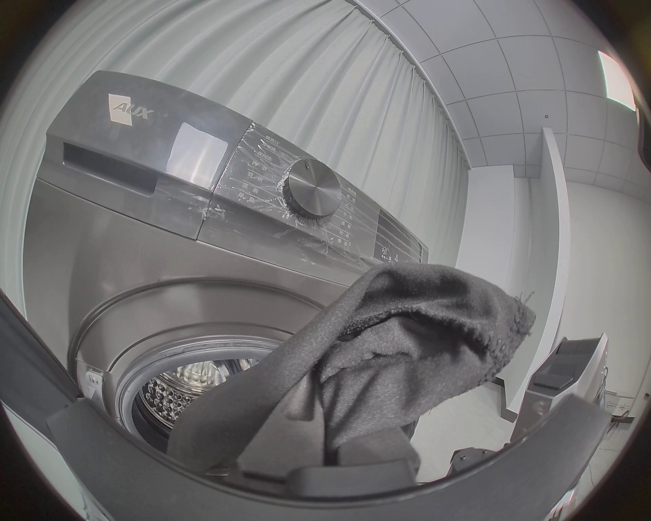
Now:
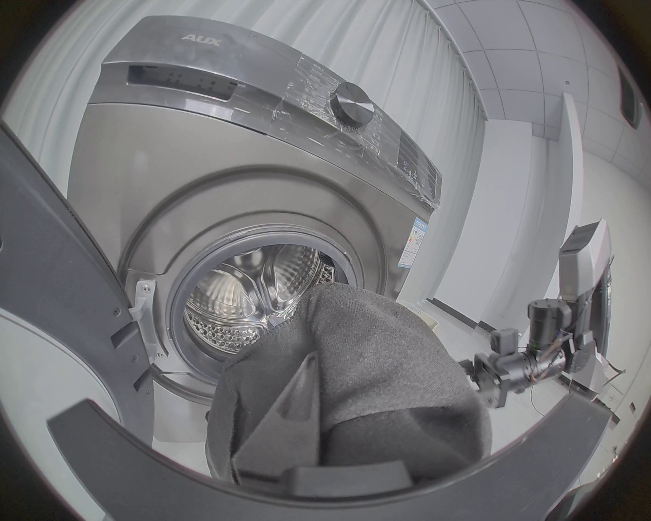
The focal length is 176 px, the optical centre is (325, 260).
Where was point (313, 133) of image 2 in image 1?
[258, 233]
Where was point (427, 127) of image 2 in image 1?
[413, 184]
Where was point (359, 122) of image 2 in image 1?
[318, 214]
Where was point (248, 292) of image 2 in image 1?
[217, 364]
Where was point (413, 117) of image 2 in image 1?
[400, 175]
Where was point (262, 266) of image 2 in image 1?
hidden
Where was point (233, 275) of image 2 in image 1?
hidden
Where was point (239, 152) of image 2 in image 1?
[165, 263]
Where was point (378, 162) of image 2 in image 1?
[347, 257]
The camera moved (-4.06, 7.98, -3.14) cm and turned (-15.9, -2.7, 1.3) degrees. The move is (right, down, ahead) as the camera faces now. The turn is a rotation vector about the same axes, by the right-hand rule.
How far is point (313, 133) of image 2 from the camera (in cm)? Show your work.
In image 1: (258, 233)
Lens distortion: too large to triangulate
Depth ≈ 17.1 cm
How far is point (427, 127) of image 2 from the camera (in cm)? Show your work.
In image 1: (413, 184)
Lens distortion: too large to triangulate
Depth ≈ 95.6 cm
